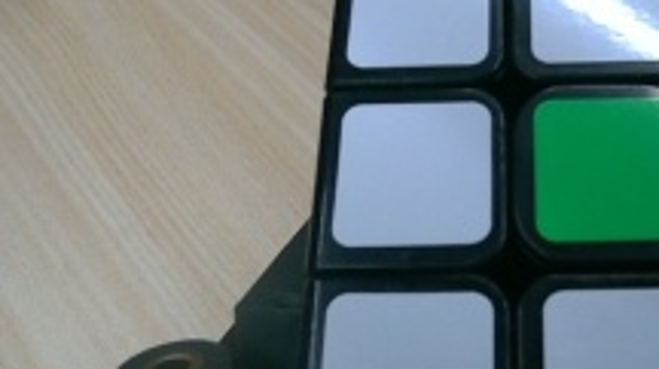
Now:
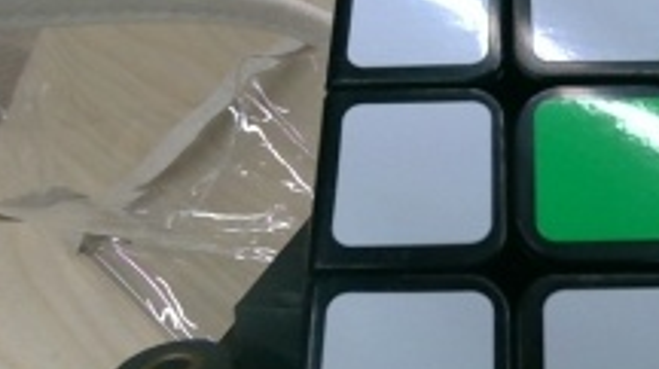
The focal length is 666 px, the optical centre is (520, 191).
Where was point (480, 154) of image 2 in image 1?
moved
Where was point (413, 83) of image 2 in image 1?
moved
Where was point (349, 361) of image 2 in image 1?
moved
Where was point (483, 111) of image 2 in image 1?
moved
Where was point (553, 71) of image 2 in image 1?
moved
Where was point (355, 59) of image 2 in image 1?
moved
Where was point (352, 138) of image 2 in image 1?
moved
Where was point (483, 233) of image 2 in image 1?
moved
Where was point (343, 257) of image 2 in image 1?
on the gripper
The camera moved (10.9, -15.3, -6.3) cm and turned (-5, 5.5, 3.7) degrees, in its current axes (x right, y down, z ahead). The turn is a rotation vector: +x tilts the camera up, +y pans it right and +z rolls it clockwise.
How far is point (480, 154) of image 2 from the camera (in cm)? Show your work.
In image 1: it moved, so can't triangulate
Estimated depth ≈ 7.6 cm
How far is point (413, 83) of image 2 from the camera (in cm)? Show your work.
In image 1: it moved, so can't triangulate
Estimated depth ≈ 7.9 cm
